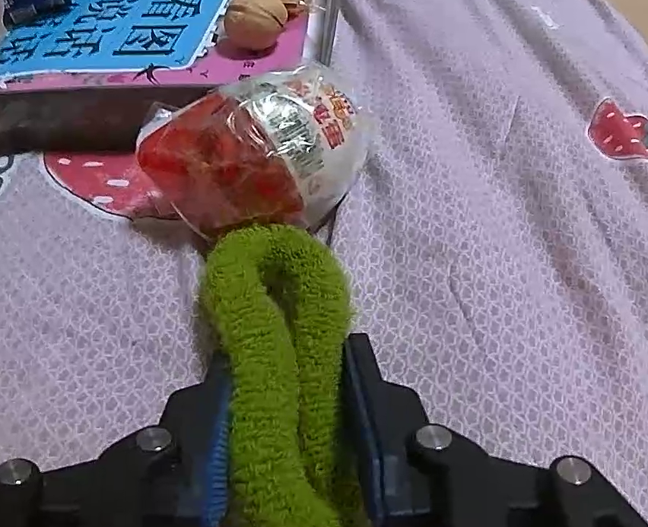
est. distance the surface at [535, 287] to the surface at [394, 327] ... 5.3cm
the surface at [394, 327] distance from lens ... 13.5cm
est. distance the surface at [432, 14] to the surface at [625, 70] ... 14.3cm
